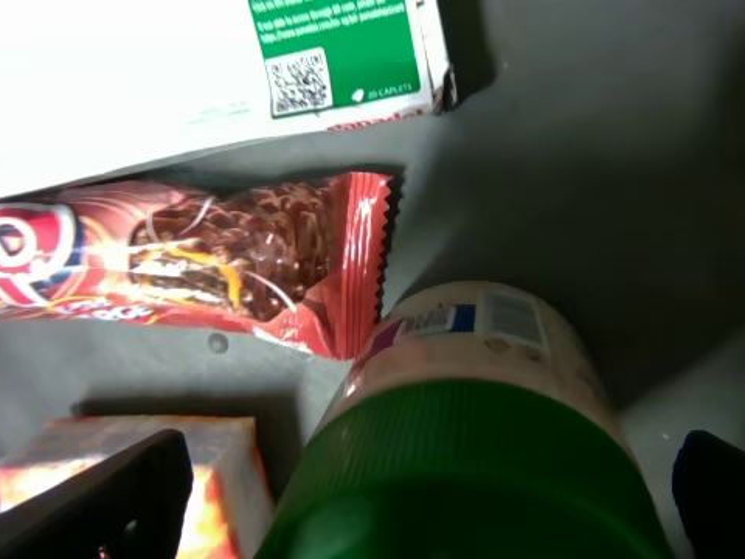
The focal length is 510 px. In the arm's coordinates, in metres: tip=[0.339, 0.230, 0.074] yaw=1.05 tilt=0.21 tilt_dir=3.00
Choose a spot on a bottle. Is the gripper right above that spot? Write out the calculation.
Bottle: pixel (474, 357)
Going straight down, the gripper lands at: (441, 351)
Offset right in the picture: about 0.008 m
Offset up in the picture: about 0.022 m
Picture right, in the arm's axes = (cos(yaw), sin(yaw)) = (cos(1.05), sin(1.05)) = (0.498, 0.867)
Picture up, in the arm's axes = (-sin(yaw), cos(yaw)) = (-0.867, 0.498)
Move = offset right * picture right + offset up * picture up = 0.008 * (0.498, 0.867) + 0.022 * (-0.867, 0.498) = (-0.015, 0.018) m
Goal = tip + move = (0.339, 0.230) + (-0.015, 0.018) = (0.324, 0.248) m
Length of the move = sqrt((-0.015)^2 + 0.018^2) = 0.023 m
Lined up (within 0.02 m)? 0.023 >= 0.02, so no
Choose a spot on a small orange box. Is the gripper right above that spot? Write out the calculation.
Small orange box: pixel (218, 452)
Going straight down, the gripper lands at: (441, 351)
Offset right in the picture: about -0.060 m
Offset up in the picture: about -0.025 m
Picture right, in the arm's axes = (cos(yaw), sin(yaw)) = (cos(1.05), sin(1.05)) = (0.498, 0.867)
Picture up, in the arm's axes = (-sin(yaw), cos(yaw)) = (-0.867, 0.498)
Move = offset right * picture right + offset up * picture up = -0.060 * (0.498, 0.867) + (-0.025) * (-0.867, 0.498) = (-0.008, -0.064) m
Goal = tip + move = (0.339, 0.230) + (-0.008, -0.064) = (0.331, 0.166) m
Length of the move = sqrt((-0.008)^2 + (-0.064)^2) = 0.064 m
Lined up (within 0.02 m)? 0.064 >= 0.02, so no
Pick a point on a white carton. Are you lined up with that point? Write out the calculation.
White carton: pixel (165, 78)
Going straight down, the gripper lands at: (441, 351)
Offset right in the picture: about -0.063 m
Offset up in the picture: about 0.071 m
Picture right, in the arm's axes = (cos(yaw), sin(yaw)) = (cos(1.05), sin(1.05)) = (0.498, 0.867)
Picture up, in the arm's axes = (-sin(yaw), cos(yaw)) = (-0.867, 0.498)
Move = offset right * picture right + offset up * picture up = -0.063 * (0.498, 0.867) + 0.071 * (-0.867, 0.498) = (-0.093, -0.019) m
Goal = tip + move = (0.339, 0.230) + (-0.093, -0.019) = (0.246, 0.211) m
Length of the move = sqrt((-0.093)^2 + (-0.019)^2) = 0.095 m
Lined up (within 0.02 m)? 0.095 >= 0.02, so no
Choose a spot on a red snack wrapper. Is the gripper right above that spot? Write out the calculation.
Red snack wrapper: pixel (165, 264)
Going straight down, the gripper lands at: (441, 351)
Offset right in the picture: about -0.069 m
Offset up in the picture: about 0.028 m
Picture right, in the arm's axes = (cos(yaw), sin(yaw)) = (cos(1.05), sin(1.05)) = (0.498, 0.867)
Picture up, in the arm's axes = (-sin(yaw), cos(yaw)) = (-0.867, 0.498)
Move = offset right * picture right + offset up * picture up = -0.069 * (0.498, 0.867) + 0.028 * (-0.867, 0.498) = (-0.059, -0.046) m
Goal = tip + move = (0.339, 0.230) + (-0.059, -0.046) = (0.280, 0.184) m
Length of the move = sqrt((-0.059)^2 + (-0.046)^2) = 0.075 m
Lined up (within 0.02 m)? 0.075 >= 0.02, so no
